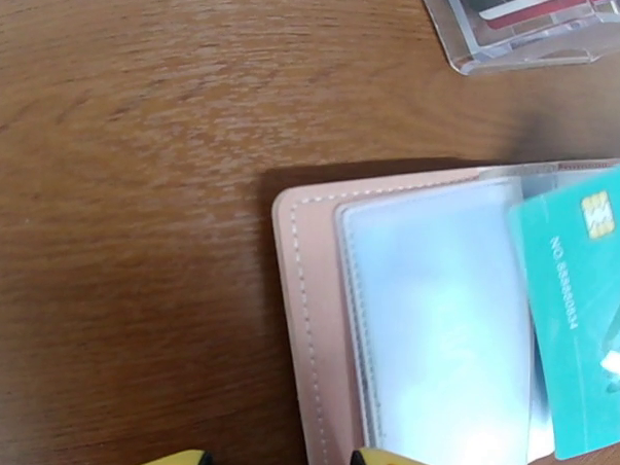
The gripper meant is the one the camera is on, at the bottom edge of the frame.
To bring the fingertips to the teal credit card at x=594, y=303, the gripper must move three inches right, one inch up and one inch forward.
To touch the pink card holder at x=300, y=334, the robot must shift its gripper zero inches right, one inch up and one inch forward.
